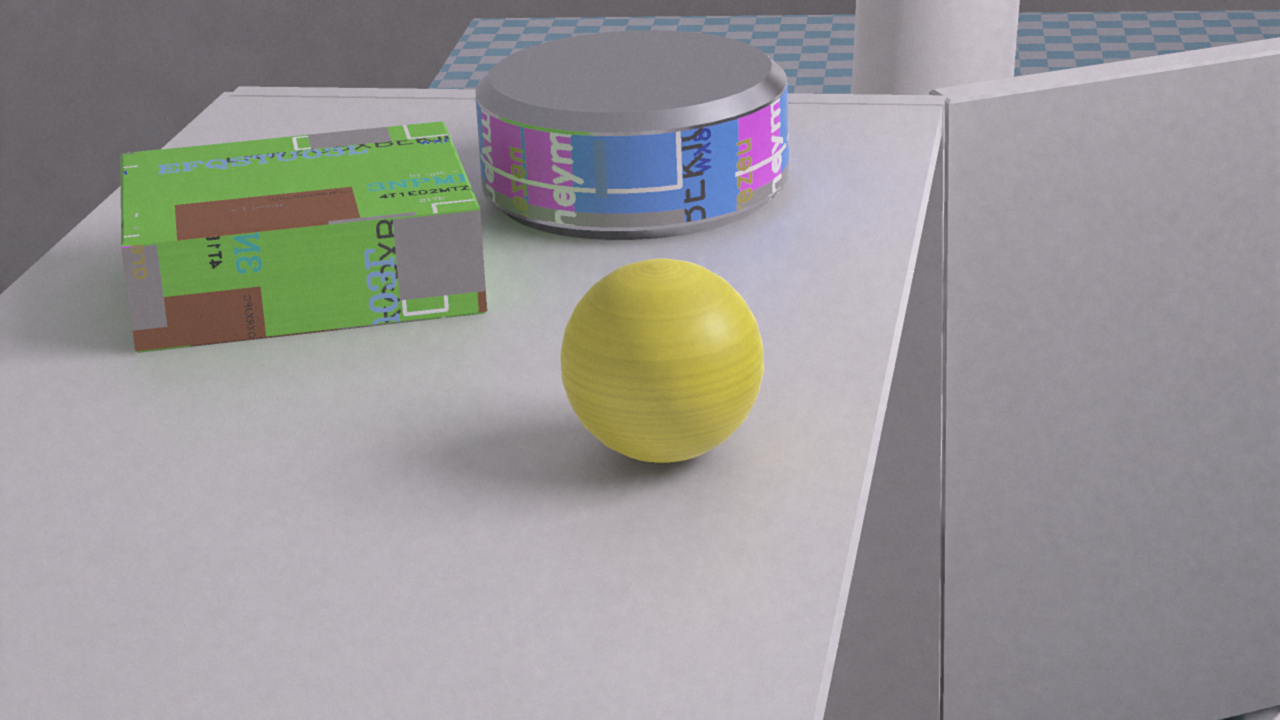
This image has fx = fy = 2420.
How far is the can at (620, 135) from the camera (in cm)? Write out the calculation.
True size ~ 8.3 cm
Edges: (479, 144), (787, 125)
Apparent size = sqrt((787 - 479)**2 + (144 - 125)**2) = 309 px
Depth = focal length * true size / apparent size = 2420 * 8.3 / 309 = 65.0 cm
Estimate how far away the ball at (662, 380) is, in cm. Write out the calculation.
True size ~ 4.2 cm
Edges: (662, 259), (662, 462)
Apparent size = 462 - 259 = 203 px
Depth = focal length * true size / apparent size = 2420 * 4.2 / 203 = 50.1 cm
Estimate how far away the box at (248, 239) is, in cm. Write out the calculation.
True size ~ 8.5 cm
Edges: (122, 253), (479, 214)
Apparent size = sqrt((479 - 122)**2 + (253 - 214)**2) = 359 px
Depth = focal length * true size / apparent size = 2420 * 8.5 / 359 = 57.3 cm
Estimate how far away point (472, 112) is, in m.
0.74
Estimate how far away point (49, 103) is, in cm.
288.6
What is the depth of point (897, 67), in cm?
91.3
